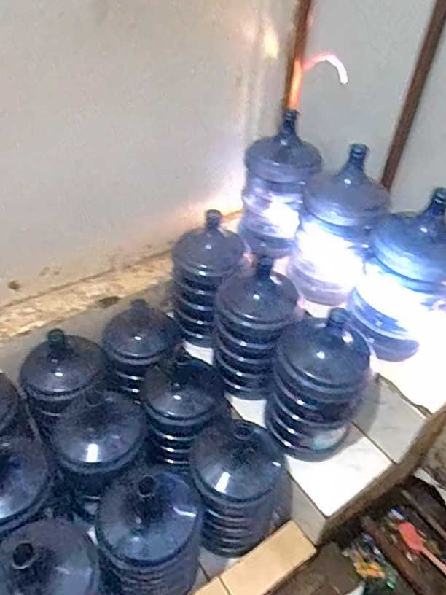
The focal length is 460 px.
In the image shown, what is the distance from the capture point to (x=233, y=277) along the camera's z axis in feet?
4.739

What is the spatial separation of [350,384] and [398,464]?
0.362 m

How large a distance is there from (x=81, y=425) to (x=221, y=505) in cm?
44.8

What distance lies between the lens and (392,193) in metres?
1.406

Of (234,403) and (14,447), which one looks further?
(234,403)

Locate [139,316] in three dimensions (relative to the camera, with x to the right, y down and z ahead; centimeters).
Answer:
(-27.6, 6.2, 153.5)

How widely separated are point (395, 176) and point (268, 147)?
417 millimetres

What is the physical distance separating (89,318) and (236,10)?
111.3 centimetres

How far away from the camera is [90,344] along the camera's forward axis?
1.492m

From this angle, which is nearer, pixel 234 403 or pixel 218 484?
pixel 218 484

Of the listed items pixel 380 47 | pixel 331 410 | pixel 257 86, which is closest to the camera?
pixel 331 410

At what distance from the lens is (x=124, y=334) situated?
59.70 inches

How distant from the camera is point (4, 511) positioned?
1087 millimetres

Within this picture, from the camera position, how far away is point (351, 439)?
1.442m

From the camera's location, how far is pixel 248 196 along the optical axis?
5.732 feet

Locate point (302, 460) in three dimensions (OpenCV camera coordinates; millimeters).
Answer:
(236, 482, 1373)

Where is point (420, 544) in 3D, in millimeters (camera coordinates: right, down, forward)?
(686, 855, 1606)

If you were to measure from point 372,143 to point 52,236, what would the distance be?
3.726ft

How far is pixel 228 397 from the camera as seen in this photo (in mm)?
1518

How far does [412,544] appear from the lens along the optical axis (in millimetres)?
1636

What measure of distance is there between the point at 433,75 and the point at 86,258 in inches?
47.04

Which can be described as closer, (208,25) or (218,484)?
(218,484)

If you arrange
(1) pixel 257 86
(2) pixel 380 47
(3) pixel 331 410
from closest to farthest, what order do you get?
(3) pixel 331 410, (2) pixel 380 47, (1) pixel 257 86
